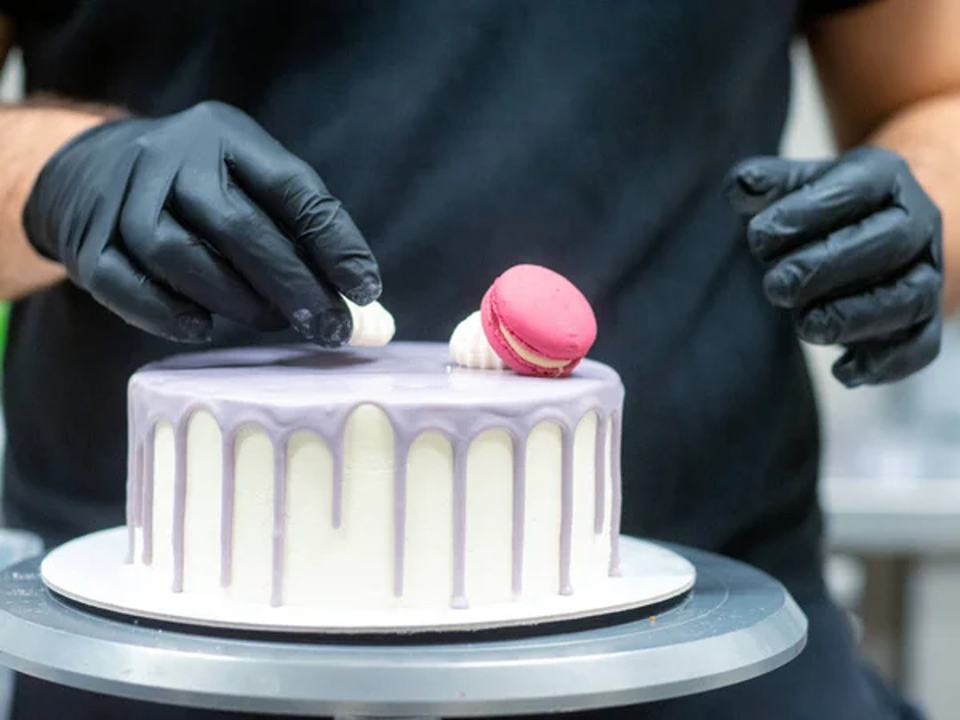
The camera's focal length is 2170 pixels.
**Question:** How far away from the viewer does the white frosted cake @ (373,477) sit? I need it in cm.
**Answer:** 82.0 cm

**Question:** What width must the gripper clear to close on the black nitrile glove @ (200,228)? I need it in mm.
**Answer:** 95 mm

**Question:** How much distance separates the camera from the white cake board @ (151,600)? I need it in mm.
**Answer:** 798 mm

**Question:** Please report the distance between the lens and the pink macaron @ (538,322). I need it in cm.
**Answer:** 87.3 cm

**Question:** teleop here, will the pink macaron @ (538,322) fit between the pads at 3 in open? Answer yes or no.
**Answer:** yes

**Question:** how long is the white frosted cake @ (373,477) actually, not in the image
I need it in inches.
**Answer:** 7.3 in

